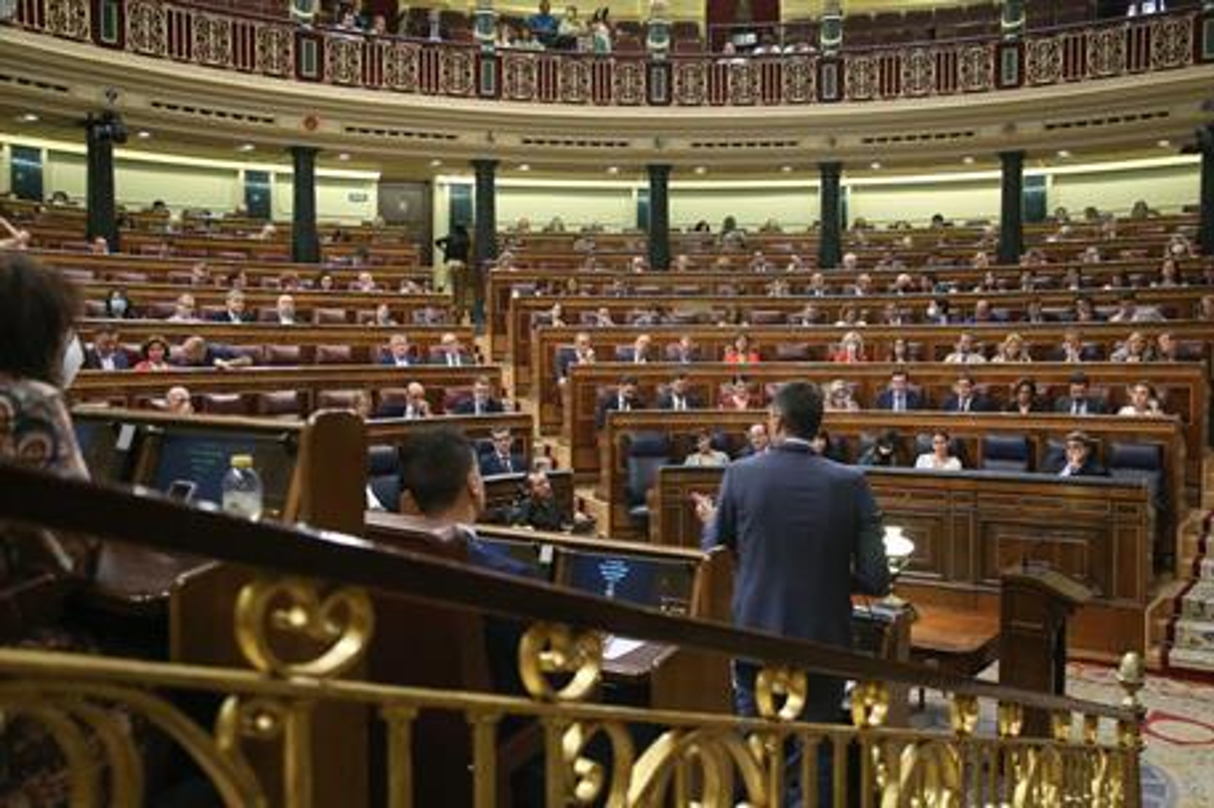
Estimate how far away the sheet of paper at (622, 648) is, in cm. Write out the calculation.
Opposite edges: (604, 645), (643, 645)
Physical span ~ 9.3 cm
Apparent span = 643 - 604 = 39 px
Focal length ~ 1070 px
Depth = focal length * physical span / apparent span = 1070 * 9.3 / 39 = 255.2 cm
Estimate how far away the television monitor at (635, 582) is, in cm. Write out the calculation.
Opposite edges: (560, 573), (692, 587)
Physical span ~ 35.0 cm
Apparent span = sqrt((692 - 560)**2 + (587 - 573)**2) = 133 px
Depth = focal length * physical span / apparent span = 1070 * 35.0 / 133 = 281.6 cm
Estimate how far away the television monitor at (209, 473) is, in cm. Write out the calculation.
Opposite edges: (155, 450), (290, 476)
Physical span ~ 26.5 cm
Apparent span = sqrt((290 - 155)**2 + (476 - 450)**2) = 137 px
Depth = focal length * physical span / apparent span = 1070 * 26.5 / 137 = 207.0 cm
